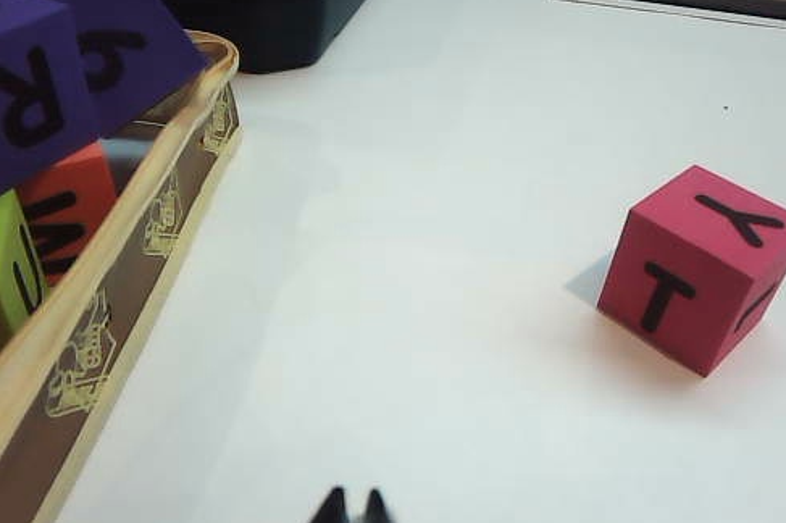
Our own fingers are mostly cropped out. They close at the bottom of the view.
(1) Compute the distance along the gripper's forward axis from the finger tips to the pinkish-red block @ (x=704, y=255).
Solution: around 15.5 cm
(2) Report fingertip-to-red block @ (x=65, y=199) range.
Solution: around 20.9 cm
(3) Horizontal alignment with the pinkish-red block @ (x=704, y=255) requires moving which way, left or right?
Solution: right
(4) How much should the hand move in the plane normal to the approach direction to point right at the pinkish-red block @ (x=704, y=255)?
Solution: 10.5 cm right / 5.4 cm down
